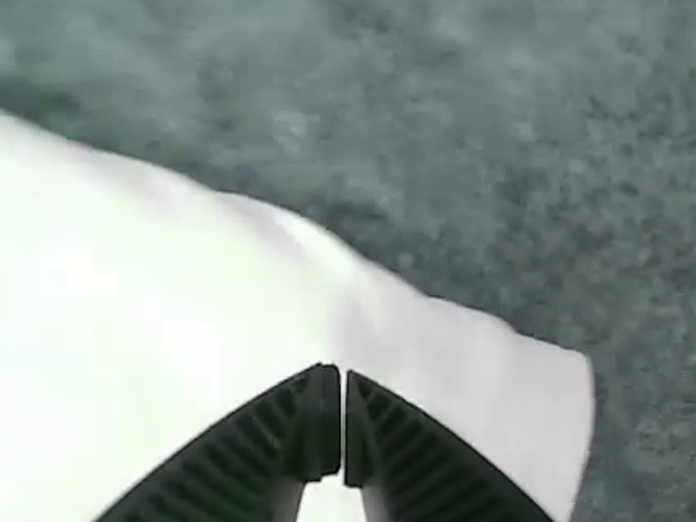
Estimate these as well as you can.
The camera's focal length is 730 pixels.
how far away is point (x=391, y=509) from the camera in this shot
9.7cm
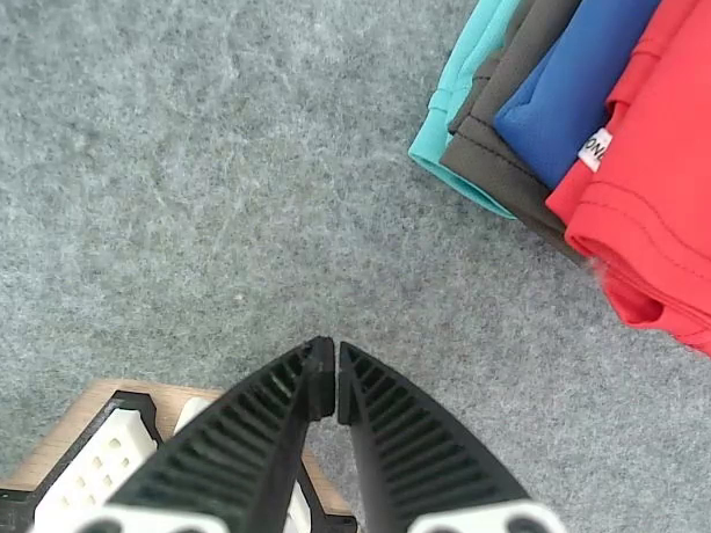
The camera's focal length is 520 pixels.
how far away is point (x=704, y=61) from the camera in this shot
14.0cm
